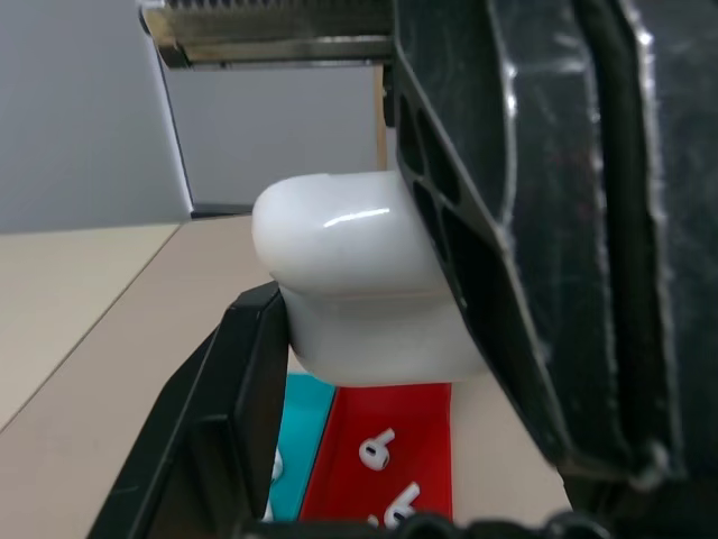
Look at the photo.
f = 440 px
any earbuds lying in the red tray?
Yes, white ones.
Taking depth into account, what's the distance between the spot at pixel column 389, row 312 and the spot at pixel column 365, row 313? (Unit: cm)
0.5
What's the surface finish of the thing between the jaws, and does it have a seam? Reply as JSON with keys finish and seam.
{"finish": "glossy", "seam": true}
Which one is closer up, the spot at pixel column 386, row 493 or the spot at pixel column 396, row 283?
spot at pixel column 396, row 283
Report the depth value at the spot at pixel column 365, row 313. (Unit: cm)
8.5
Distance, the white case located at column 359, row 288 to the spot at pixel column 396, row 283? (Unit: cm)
0.6
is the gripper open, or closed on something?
It's closed on a glossy white object.
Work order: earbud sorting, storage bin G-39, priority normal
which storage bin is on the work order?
Bin G-39
